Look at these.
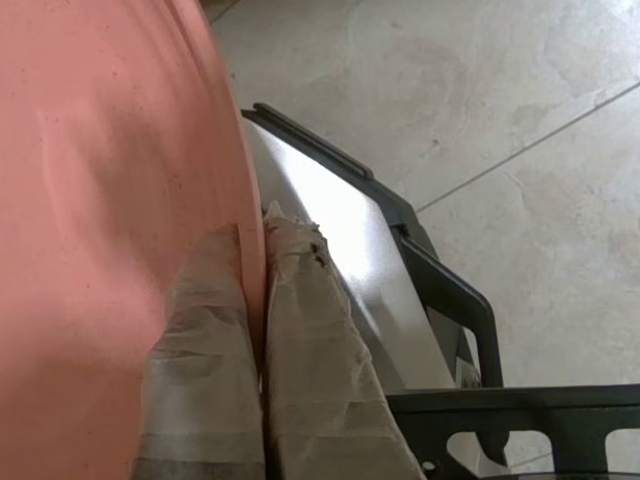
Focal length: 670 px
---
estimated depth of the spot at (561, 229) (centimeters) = 79.3
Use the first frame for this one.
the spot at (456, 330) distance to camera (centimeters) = 64.4
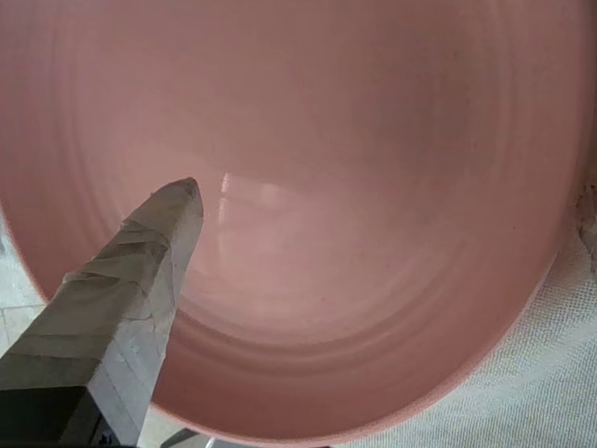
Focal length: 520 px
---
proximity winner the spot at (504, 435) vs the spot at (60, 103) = spot at (504, 435)
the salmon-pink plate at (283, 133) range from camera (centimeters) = 14.9
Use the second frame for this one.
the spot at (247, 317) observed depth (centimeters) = 16.5
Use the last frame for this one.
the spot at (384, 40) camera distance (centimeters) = 12.9
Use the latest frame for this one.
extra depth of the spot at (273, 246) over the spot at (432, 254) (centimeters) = 2.4
